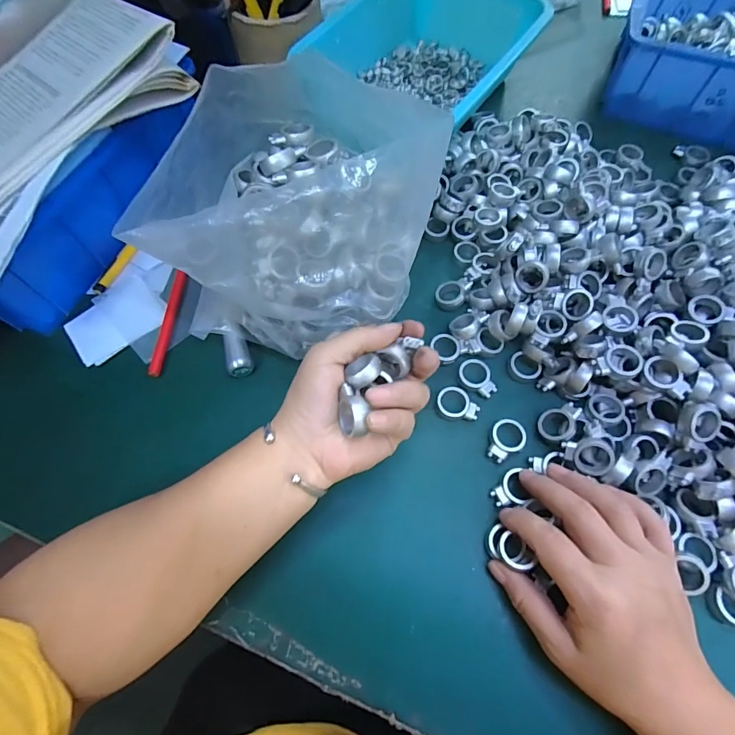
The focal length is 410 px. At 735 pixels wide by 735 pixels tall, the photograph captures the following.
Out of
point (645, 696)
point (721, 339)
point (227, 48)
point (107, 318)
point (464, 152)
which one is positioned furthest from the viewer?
point (227, 48)

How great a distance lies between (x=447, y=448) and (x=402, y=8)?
58.0 cm

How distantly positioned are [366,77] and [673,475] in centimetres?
50.9

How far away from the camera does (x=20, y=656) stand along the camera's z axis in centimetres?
18.7

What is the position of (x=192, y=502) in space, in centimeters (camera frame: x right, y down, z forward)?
(-10.2, 7.9, 23.8)

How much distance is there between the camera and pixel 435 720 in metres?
0.247

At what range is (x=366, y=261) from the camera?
291 millimetres

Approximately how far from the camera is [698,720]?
204 millimetres

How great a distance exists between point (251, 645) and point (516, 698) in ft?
0.552

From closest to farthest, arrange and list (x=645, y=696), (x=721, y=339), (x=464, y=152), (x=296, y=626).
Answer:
1. (x=645, y=696)
2. (x=296, y=626)
3. (x=721, y=339)
4. (x=464, y=152)

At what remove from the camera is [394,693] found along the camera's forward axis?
0.829 ft

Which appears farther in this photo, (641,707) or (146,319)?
(146,319)

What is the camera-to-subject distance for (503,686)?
0.253m

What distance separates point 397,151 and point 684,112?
0.385 m

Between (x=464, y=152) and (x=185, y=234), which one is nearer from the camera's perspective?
(x=185, y=234)

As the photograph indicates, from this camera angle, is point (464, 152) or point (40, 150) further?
point (464, 152)

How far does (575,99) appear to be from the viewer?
19.75 inches

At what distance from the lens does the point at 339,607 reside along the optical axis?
275mm

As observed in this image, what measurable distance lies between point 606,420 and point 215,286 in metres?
0.304

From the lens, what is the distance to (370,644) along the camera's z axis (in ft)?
0.869

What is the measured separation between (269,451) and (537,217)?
309 mm

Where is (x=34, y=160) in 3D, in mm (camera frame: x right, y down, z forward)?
(-236, -147, 290)

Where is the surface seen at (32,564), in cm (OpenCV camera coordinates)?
(-18.7, 11.0, 22.9)
